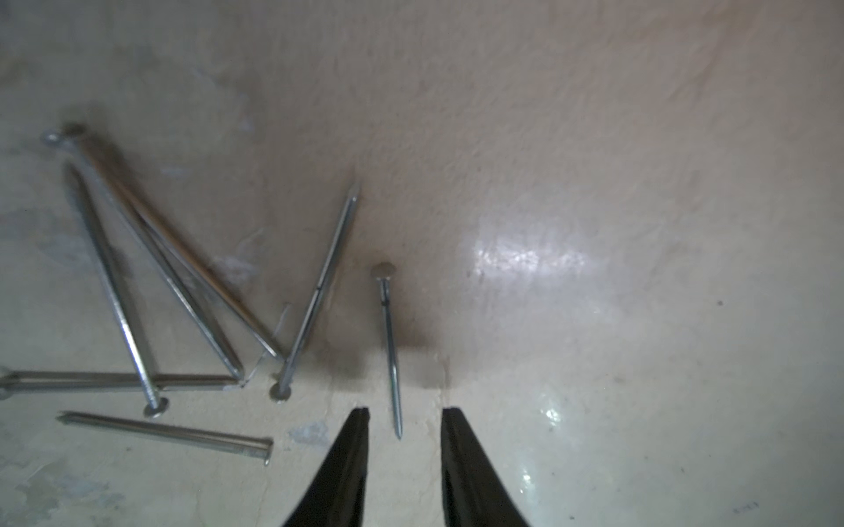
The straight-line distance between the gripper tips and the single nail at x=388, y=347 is 2.4 cm.
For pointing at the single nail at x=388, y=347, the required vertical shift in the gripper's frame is up.
